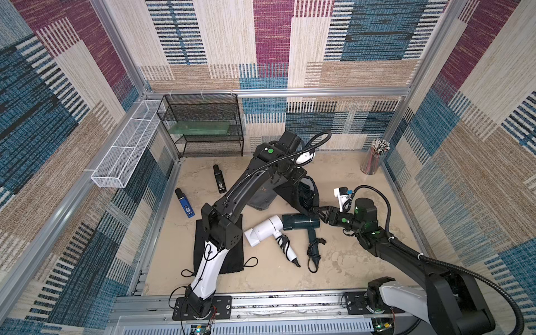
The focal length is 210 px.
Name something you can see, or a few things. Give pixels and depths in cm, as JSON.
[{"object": "grey hair dryer bag", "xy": [261, 199], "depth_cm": 102.8}, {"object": "green tray on shelf", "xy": [202, 127], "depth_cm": 108.5}, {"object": "white wire mesh basket", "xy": [115, 167], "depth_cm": 72.0}, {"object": "black wire mesh shelf", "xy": [198, 125], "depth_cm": 108.9}, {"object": "striped pencil cup", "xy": [370, 165], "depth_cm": 108.0}, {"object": "white hair dryer", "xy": [263, 228], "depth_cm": 89.1}]
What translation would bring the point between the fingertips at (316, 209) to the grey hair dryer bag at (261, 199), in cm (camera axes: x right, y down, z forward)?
-22.6, -2.0, 18.4
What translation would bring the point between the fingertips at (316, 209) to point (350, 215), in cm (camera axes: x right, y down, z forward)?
9.9, 0.4, -10.3
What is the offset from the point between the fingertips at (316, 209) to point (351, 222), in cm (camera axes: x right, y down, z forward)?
9.7, 2.4, -11.6
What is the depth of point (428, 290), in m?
0.443
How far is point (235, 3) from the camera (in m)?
0.706
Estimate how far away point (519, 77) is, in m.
0.557
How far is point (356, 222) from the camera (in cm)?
71.8
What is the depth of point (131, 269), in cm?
86.4
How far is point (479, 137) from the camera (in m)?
0.669
